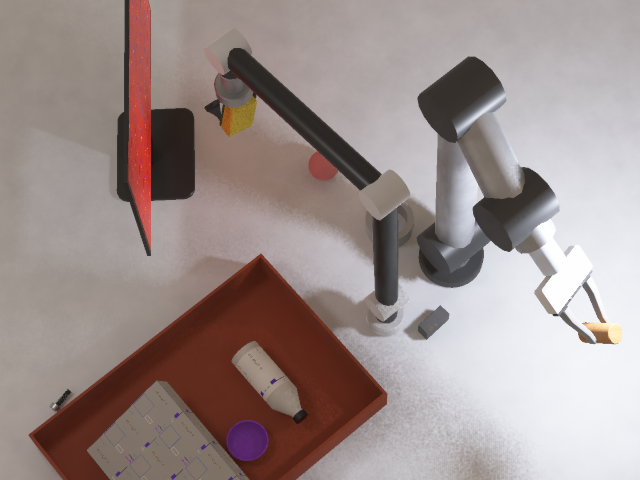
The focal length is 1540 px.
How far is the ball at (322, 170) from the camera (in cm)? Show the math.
Actual size: about 6.2 cm
Edge pixels: (310, 158), (330, 178)
Apparent size = sqrt((330 - 310)^2 + (178 - 158)^2) = 28 px
Distance = focal length * actual size / apparent size = 1540 * 6.2 / 28 = 341.0 cm
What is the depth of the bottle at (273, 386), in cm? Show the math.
Actual size: about 19.2 cm
Edge pixels: (241, 348), (302, 419)
Apparent size = sqrt((302 - 241)^2 + (419 - 348)^2) = 94 px
Distance = focal length * actual size / apparent size = 1540 * 19.2 / 94 = 314.6 cm
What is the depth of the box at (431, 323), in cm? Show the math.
Actual size: about 7.0 cm
Edge pixels: (421, 333), (445, 311)
Apparent size = sqrt((445 - 421)^2 + (333 - 311)^2) = 33 px
Distance = focal length * actual size / apparent size = 1540 * 7.0 / 33 = 326.7 cm
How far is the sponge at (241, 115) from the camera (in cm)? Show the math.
Actual size: about 7.3 cm
Edge pixels: (220, 122), (254, 112)
Apparent size = sqrt((254 - 220)^2 + (122 - 112)^2) = 35 px
Distance = focal length * actual size / apparent size = 1540 * 7.3 / 35 = 321.2 cm
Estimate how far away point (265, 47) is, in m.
3.472
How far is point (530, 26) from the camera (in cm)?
348.0
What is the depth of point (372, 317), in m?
3.180
